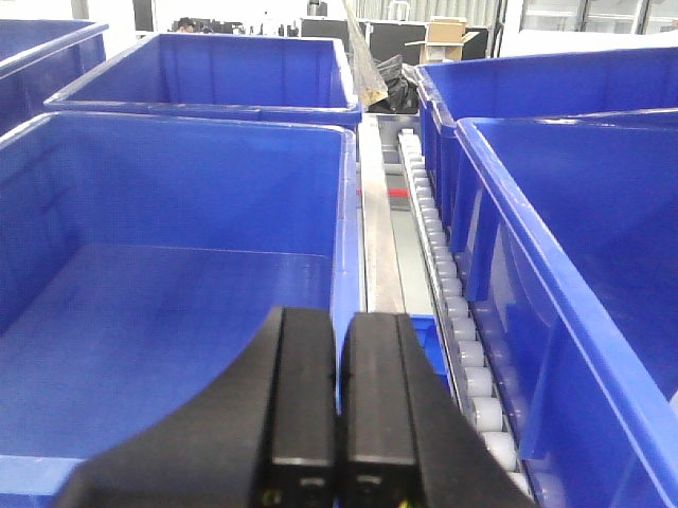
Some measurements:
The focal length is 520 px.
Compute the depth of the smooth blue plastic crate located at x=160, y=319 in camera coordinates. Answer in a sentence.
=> The smooth blue plastic crate located at x=160, y=319 has a depth from the camera of 516 millimetres.
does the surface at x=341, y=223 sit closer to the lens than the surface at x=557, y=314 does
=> No.
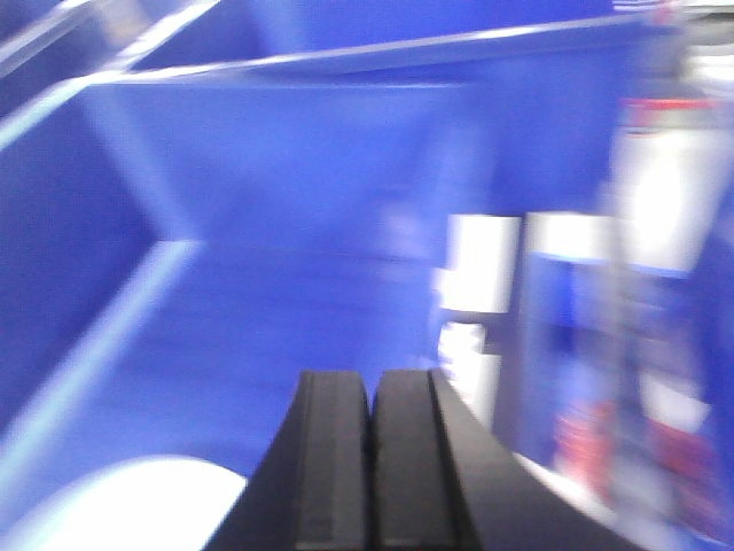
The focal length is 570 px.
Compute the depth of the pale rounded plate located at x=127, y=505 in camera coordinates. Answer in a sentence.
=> The pale rounded plate located at x=127, y=505 has a depth from the camera of 351 millimetres.
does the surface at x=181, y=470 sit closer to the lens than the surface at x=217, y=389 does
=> Yes.
